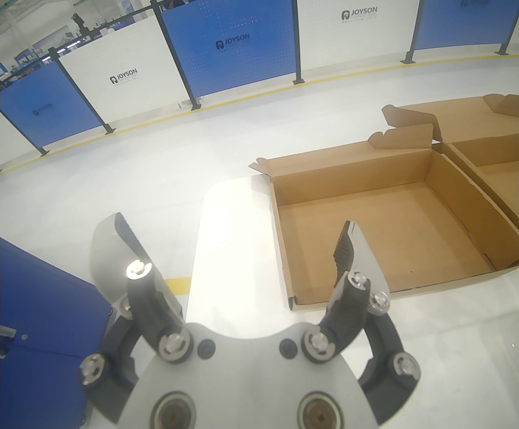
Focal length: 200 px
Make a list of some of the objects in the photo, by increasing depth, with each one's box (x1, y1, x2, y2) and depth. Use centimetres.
1. open cardboard box: [251, 124, 519, 309]; 32.4 cm
2. white partition panel: [298, 0, 419, 70]; 222.7 cm
3. blue partition panel: [163, 0, 296, 97]; 230.0 cm
4. white partition panel: [60, 16, 189, 123]; 242.4 cm

